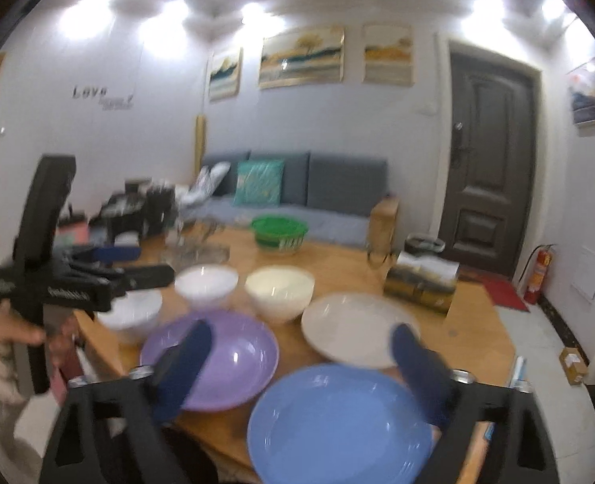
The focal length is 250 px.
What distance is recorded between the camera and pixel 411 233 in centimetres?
181.3

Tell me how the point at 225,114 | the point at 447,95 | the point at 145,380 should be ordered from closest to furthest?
the point at 145,380 → the point at 447,95 → the point at 225,114

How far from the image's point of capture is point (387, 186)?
70.80 inches

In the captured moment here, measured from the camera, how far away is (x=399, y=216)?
1.826 meters

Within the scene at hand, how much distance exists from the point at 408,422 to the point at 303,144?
2.072m

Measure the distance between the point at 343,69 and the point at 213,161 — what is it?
1521 mm

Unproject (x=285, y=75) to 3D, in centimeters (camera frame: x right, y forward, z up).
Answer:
(-11.1, 185.4, 152.0)

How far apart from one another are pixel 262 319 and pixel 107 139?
6.814 feet

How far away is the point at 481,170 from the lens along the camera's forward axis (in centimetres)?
158.7

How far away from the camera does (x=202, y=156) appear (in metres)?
2.423

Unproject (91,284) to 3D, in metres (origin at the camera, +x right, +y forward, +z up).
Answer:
(-0.131, 0.113, -0.024)

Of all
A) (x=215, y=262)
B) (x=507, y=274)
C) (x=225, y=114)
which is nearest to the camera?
(x=215, y=262)

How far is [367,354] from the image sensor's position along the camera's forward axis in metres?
0.339

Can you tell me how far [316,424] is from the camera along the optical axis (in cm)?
21.7

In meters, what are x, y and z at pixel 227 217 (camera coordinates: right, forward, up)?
(-0.482, 1.631, 0.174)

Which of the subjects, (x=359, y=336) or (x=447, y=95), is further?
(x=447, y=95)

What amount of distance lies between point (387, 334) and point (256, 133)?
86.22 inches

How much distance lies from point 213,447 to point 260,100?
2438mm

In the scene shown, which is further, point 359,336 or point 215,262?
point 215,262

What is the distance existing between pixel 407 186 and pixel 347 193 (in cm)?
48.1

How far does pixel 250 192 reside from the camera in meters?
1.965

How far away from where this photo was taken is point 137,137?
171.3 centimetres
